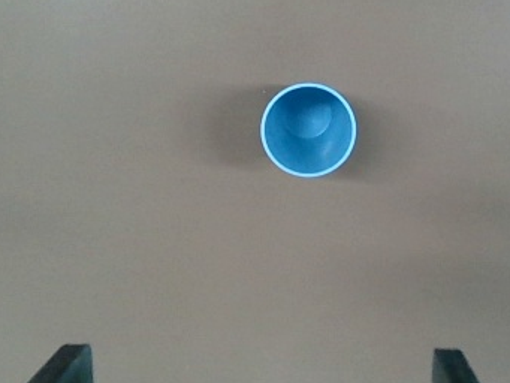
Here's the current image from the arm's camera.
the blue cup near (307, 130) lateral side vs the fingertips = right
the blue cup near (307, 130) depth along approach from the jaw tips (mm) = 427
